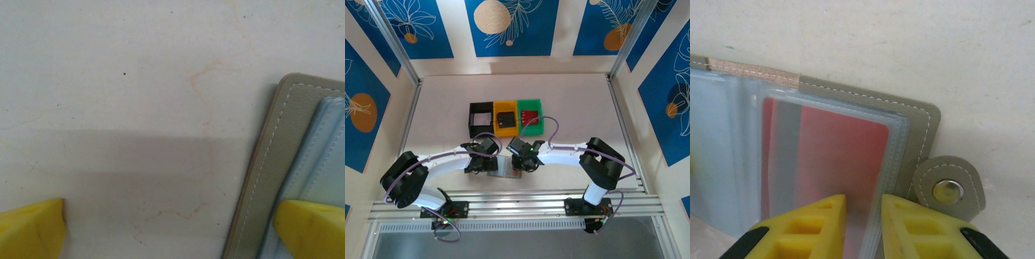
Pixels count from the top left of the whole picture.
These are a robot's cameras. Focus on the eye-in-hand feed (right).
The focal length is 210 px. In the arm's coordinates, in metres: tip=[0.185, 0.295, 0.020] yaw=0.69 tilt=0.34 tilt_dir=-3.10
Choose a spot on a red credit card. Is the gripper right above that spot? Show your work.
Red credit card: pixel (846, 156)
Spot straight below the gripper: (864, 204)
Gap right in the picture ≈ -0.007 m
Gap up in the picture ≈ 0.023 m
Picture right, in the arm's axes = (cos(yaw), sin(yaw)) = (cos(0.69), sin(0.69)) = (0.771, 0.637)
Picture up, in the arm's axes = (-sin(yaw), cos(yaw)) = (-0.637, 0.771)
Move = gap right · picture right + gap up · picture up = -0.007 · (0.771, 0.637) + 0.023 · (-0.637, 0.771) = (-0.020, 0.013) m
Goal = tip + move = (0.185, 0.295) + (-0.020, 0.013) = (0.165, 0.308) m
Length of the move = √((-0.020)² + 0.013²) = 0.024 m
Lined up (within 0.02 m)? 0.024 ≥ 0.02, so no
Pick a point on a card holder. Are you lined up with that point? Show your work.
Card holder: pixel (919, 121)
Spot straight below the gripper: (864, 204)
Gap right in the picture ≈ 0.021 m
Gap up in the picture ≈ 0.038 m
Picture right, in the arm's axes = (cos(yaw), sin(yaw)) = (cos(0.69), sin(0.69)) = (0.771, 0.637)
Picture up, in the arm's axes = (-sin(yaw), cos(yaw)) = (-0.637, 0.771)
Move = gap right · picture right + gap up · picture up = 0.021 · (0.771, 0.637) + 0.038 · (-0.637, 0.771) = (-0.008, 0.043) m
Goal = tip + move = (0.185, 0.295) + (-0.008, 0.043) = (0.177, 0.338) m
Length of the move = √((-0.008)² + 0.043²) = 0.044 m
Lined up (within 0.02 m)? 0.044 ≥ 0.02, so no
